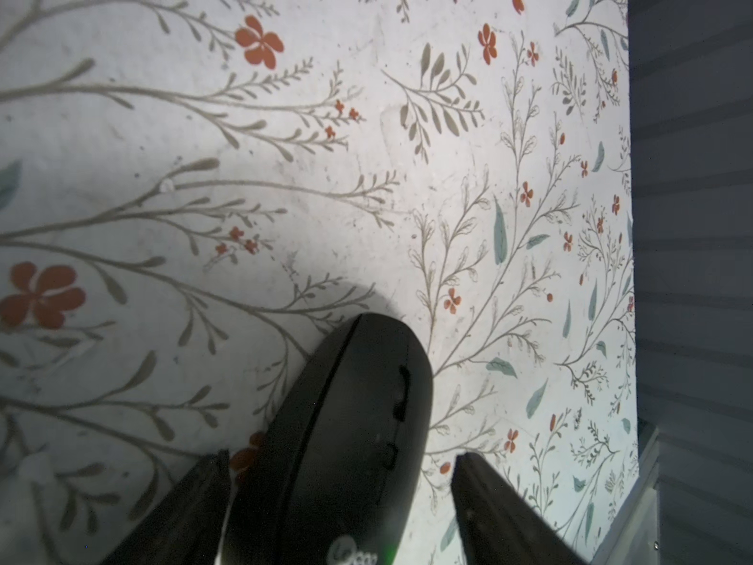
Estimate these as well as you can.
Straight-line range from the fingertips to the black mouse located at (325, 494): 0.011 m.
